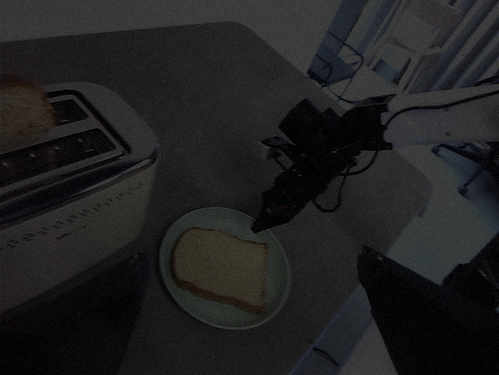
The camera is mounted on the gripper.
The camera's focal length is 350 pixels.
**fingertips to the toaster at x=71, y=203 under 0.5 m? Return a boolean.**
true

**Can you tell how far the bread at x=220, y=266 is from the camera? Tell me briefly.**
Its depth is about 0.518 m.

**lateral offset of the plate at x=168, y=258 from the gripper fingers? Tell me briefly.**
From here, 0.126 m left.

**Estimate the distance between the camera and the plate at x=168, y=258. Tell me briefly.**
0.511 m or so.

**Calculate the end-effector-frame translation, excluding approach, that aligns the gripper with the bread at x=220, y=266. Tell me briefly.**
Roughly 0.051 m left and 0.218 m down.

